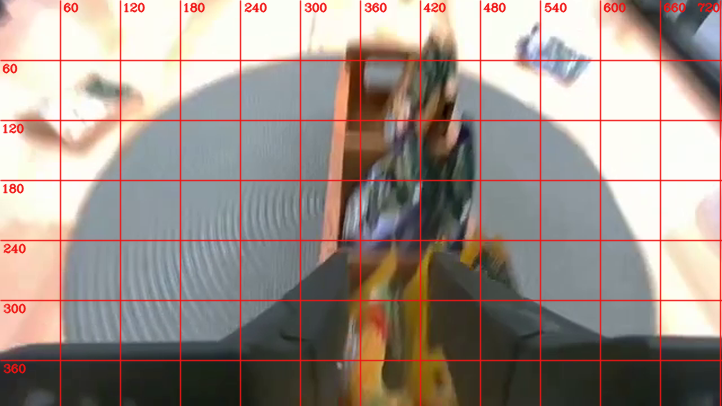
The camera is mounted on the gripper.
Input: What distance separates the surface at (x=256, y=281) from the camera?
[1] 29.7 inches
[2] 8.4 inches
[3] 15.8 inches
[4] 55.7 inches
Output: [2] 8.4 inches
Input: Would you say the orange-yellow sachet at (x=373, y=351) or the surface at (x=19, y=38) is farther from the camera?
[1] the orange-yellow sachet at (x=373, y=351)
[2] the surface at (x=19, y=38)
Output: [2] the surface at (x=19, y=38)
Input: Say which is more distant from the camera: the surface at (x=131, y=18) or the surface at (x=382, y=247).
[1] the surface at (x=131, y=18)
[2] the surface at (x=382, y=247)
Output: [1] the surface at (x=131, y=18)
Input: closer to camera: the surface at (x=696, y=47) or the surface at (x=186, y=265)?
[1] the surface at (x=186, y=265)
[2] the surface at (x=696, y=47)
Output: [1] the surface at (x=186, y=265)
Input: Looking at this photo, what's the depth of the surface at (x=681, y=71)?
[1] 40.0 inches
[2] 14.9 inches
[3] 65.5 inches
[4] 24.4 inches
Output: [2] 14.9 inches
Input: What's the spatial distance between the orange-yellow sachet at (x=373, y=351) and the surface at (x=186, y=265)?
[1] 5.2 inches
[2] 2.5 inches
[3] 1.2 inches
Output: [1] 5.2 inches
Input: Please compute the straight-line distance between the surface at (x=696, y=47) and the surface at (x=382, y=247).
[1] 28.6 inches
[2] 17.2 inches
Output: [2] 17.2 inches
